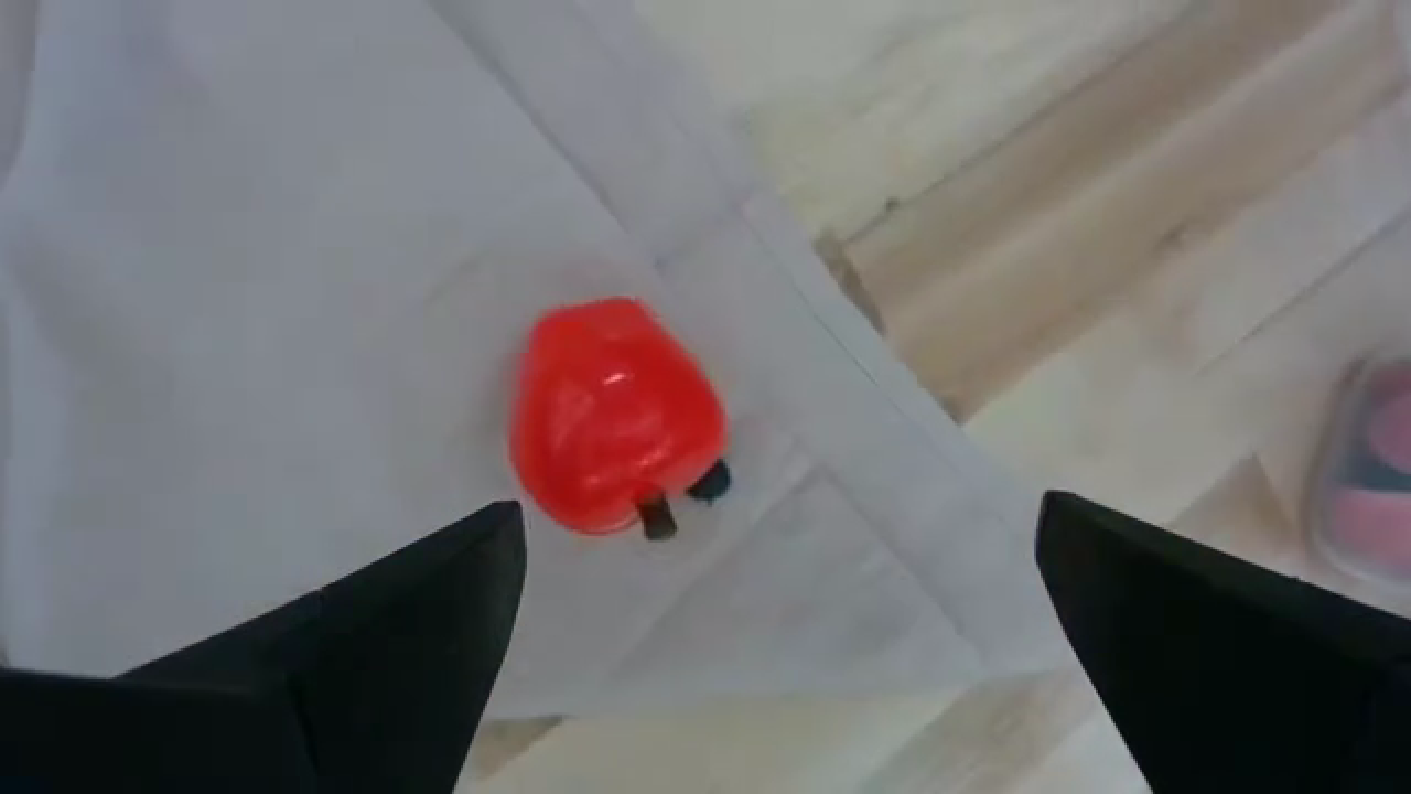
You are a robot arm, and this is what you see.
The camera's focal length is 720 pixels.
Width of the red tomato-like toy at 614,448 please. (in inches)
Just about 2.1 in.
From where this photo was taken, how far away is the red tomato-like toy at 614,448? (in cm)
About 16.9 cm from the camera.
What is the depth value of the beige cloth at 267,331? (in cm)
Estimated at 18.9 cm.
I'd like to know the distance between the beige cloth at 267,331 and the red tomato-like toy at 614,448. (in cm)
They're about 10.2 cm apart.
